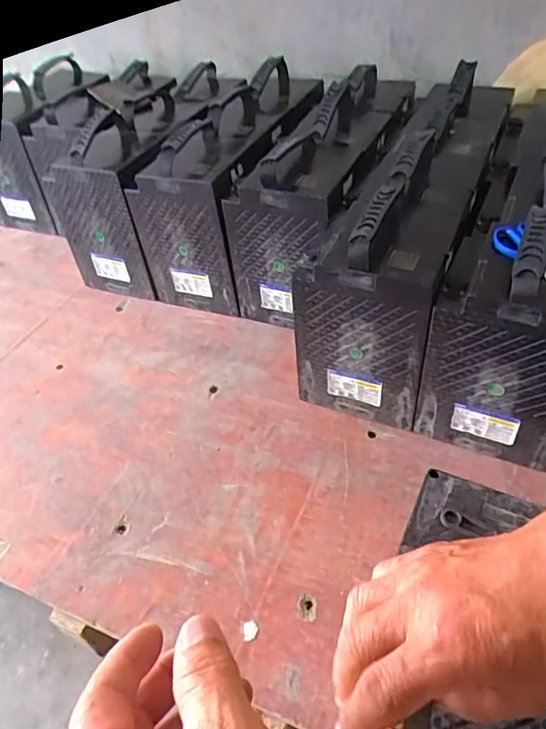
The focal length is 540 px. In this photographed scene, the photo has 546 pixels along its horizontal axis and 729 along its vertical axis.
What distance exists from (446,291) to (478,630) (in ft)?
1.434

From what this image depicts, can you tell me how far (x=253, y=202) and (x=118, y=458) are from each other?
42.4 cm

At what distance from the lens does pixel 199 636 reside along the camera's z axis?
9.06 inches

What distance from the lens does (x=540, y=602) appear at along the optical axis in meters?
0.250

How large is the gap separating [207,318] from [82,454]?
33.3cm

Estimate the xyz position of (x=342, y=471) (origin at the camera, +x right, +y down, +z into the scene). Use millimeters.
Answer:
(95, 147, 745)

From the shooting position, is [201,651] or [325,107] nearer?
[201,651]

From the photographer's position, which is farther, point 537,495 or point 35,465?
point 35,465

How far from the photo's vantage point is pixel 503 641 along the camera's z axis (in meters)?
0.243

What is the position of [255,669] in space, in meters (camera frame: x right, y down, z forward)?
(-0.019, 0.329, 0.586)

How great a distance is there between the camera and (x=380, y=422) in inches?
31.15

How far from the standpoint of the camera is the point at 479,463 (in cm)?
73.7

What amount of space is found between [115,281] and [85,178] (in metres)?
0.209

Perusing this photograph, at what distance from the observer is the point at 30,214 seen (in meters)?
1.223

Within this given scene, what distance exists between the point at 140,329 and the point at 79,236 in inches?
8.08

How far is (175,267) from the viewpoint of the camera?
964 mm

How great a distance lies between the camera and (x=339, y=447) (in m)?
0.771

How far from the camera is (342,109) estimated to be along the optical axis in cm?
93.2

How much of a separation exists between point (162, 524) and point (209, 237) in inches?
17.84

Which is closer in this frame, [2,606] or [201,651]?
[201,651]

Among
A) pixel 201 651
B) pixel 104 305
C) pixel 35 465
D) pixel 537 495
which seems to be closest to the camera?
pixel 201 651

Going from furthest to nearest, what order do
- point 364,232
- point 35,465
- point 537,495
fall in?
point 35,465 → point 537,495 → point 364,232

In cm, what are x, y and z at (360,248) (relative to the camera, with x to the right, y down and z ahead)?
(10.0, -13.3, 62.3)
